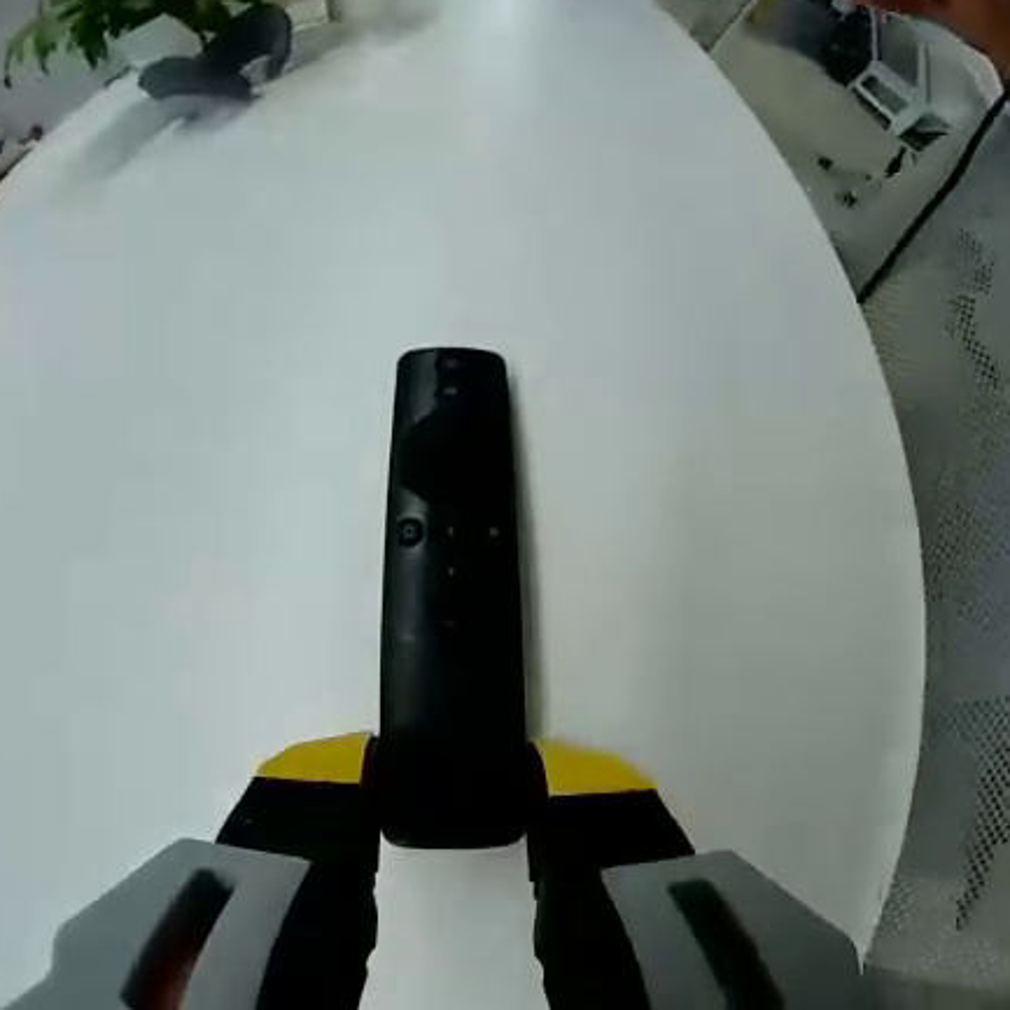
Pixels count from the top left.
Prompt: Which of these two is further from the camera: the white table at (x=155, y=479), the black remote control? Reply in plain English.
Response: The white table lies farther out.

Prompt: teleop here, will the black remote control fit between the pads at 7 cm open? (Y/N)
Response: Y.

